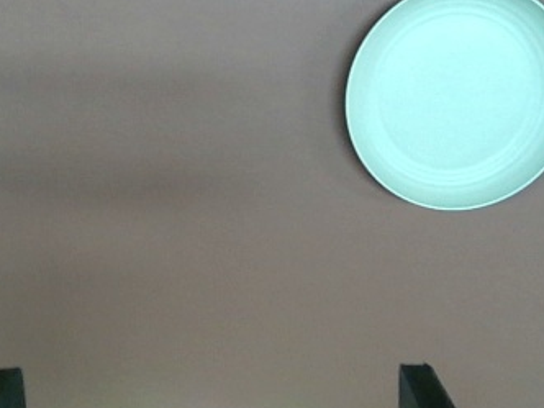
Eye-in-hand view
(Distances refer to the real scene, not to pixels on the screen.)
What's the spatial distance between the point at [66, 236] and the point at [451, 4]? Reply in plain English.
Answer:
The Euclidean distance from the point at [66, 236] to the point at [451, 4] measures 452 millimetres.
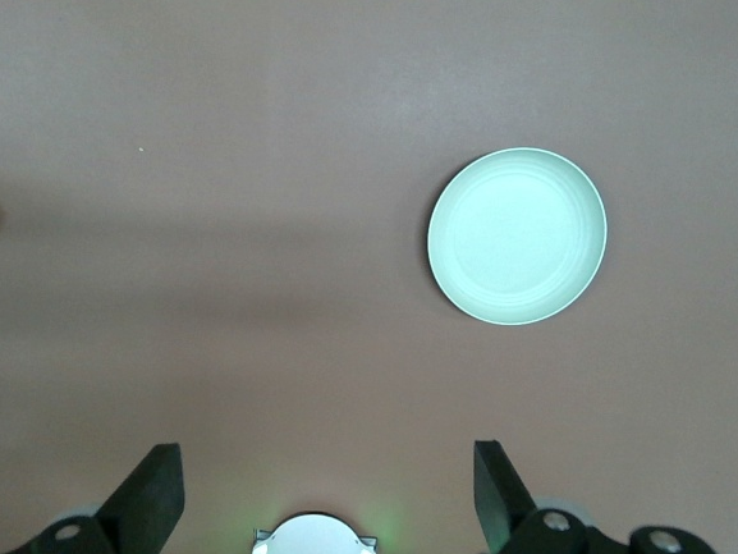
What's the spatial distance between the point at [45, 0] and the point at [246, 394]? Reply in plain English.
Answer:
The Euclidean distance from the point at [45, 0] to the point at [246, 394] measures 543 millimetres.
